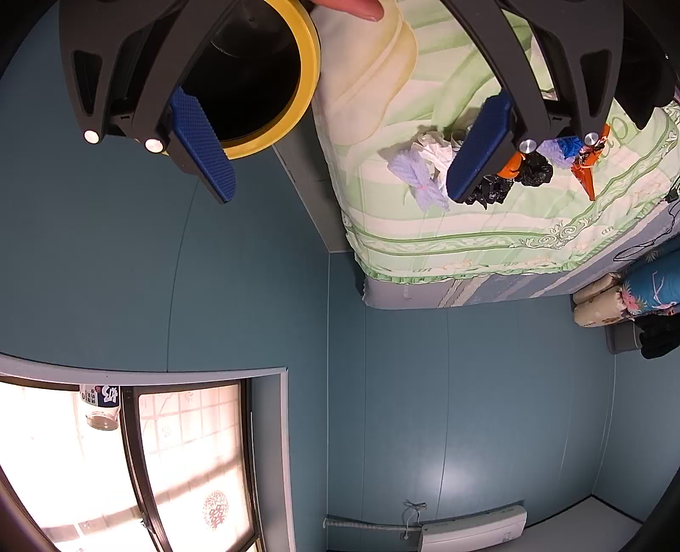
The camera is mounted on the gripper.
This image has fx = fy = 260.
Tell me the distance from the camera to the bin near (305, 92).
0.226 metres.
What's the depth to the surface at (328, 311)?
It's roughly 1.896 metres from the lens.
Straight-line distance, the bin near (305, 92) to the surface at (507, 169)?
~0.309 metres
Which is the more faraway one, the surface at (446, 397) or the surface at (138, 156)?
My answer is the surface at (446, 397).
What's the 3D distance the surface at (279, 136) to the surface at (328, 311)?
Best guess: 1.669 metres.
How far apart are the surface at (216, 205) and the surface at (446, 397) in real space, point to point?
That's roughly 1.786 metres.
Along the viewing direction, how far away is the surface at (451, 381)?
I'd estimate 1.621 metres.
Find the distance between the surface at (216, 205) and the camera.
It's roughly 0.598 metres from the lens.
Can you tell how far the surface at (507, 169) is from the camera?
The surface at (507, 169) sits about 0.316 metres away.
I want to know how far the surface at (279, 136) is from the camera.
0.284 metres.
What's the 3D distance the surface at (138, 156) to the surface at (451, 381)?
That's roughly 1.979 metres.
